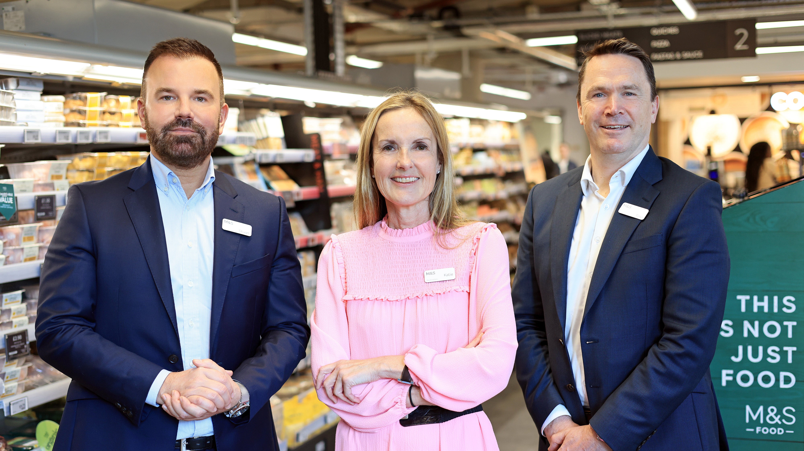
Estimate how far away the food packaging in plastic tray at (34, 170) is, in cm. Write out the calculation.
Endpoints: (6, 166), (70, 161)
Physical size ~ 29.5 cm
Apparent size = sqrt((70 - 6)**2 + (166 - 161)**2) = 64 px
Focal length ~ 620 px
Distance from the camera = focal length * physical size / apparent size = 620 * 29.5 / 64 = 285.8 cm
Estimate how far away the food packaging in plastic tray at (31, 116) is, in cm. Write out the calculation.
Endpoints: (16, 115), (44, 116)
Physical size ~ 12.1 cm
Apparent size = sqrt((44 - 16)**2 + (116 - 115)**2) = 28 px
Distance from the camera = focal length * physical size / apparent size = 620 * 12.1 / 28 = 267.9 cm
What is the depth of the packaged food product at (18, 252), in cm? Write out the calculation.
Endpoints: (2, 253), (39, 250)
Physical size ~ 15.9 cm
Apparent size = sqrt((39 - 2)**2 + (253 - 250)**2) = 37 px
Distance from the camera = focal length * physical size / apparent size = 620 * 15.9 / 37 = 266.4 cm
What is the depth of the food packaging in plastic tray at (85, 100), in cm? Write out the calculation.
Endpoints: (64, 100), (103, 99)
Physical size ~ 18.6 cm
Apparent size = sqrt((103 - 64)**2 + (100 - 99)**2) = 39 px
Distance from the camera = focal length * physical size / apparent size = 620 * 18.6 / 39 = 295.7 cm
